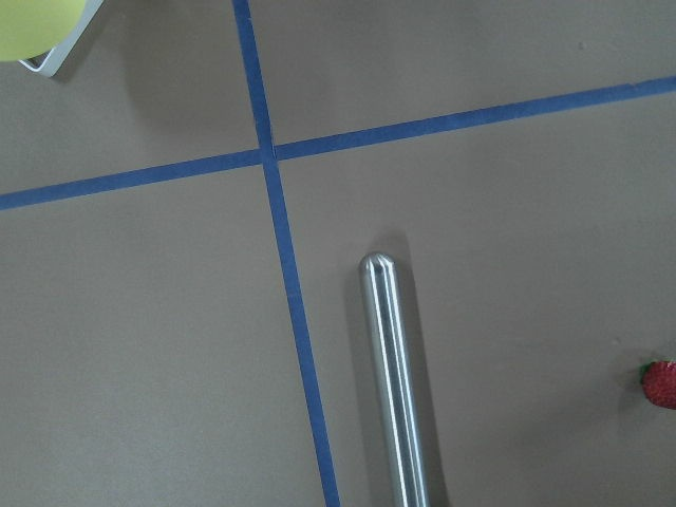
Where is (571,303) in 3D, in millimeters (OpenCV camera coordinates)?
(152, 31, 320)

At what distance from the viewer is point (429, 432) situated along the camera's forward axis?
330 mm

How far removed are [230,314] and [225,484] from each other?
0.119 m

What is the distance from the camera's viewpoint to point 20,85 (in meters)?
0.311

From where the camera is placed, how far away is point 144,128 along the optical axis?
31.3 centimetres

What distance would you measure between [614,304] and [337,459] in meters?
0.210

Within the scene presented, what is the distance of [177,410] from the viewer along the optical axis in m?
0.331

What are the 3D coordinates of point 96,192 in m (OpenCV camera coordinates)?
(-0.156, -0.041, 0.317)

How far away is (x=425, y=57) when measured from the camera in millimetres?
306

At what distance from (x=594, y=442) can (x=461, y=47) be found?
10.76 inches

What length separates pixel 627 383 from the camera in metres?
0.325

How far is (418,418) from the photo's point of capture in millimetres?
329

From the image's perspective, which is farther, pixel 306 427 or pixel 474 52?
pixel 306 427

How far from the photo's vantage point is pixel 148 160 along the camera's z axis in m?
0.315

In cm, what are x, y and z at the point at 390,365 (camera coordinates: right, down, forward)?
(3.3, 6.9, 31.1)

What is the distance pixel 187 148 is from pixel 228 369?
14.7cm

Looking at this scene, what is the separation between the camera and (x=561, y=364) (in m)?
0.324

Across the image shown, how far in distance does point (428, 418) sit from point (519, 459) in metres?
0.068

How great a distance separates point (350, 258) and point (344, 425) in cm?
11.3
